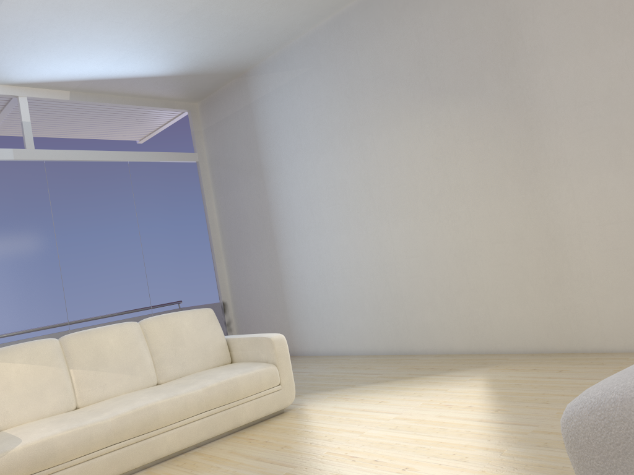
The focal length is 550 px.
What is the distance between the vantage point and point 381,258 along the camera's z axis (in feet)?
18.3

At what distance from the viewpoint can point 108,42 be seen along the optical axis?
18.0 ft

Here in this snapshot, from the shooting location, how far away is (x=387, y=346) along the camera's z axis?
5622 millimetres

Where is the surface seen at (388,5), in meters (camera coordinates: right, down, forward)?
(0.68, -2.21, 5.24)

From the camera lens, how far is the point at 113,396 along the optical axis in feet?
12.2

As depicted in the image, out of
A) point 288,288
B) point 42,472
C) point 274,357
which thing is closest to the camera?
point 42,472

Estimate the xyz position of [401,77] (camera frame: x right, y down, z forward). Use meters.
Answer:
(0.80, -1.52, 5.20)

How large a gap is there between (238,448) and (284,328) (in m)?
3.42

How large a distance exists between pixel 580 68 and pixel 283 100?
3.35 m

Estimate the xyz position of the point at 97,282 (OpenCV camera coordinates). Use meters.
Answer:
(-2.56, 0.53, 6.39)

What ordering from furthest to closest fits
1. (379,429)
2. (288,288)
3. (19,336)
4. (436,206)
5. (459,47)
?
(288,288) → (19,336) → (436,206) → (459,47) → (379,429)

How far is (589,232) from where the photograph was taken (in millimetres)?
4116

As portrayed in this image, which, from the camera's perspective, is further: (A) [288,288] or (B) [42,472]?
(A) [288,288]

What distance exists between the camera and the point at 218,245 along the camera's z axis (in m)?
7.57

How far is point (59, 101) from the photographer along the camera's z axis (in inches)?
254

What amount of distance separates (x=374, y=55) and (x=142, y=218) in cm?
351

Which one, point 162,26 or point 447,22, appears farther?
point 162,26

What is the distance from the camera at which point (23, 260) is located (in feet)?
19.3

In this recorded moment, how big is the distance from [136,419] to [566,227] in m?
3.35

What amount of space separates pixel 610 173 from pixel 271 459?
306 centimetres

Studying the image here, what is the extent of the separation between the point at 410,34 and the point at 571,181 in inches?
79.6

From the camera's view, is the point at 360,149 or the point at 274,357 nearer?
the point at 274,357

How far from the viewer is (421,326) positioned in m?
5.29
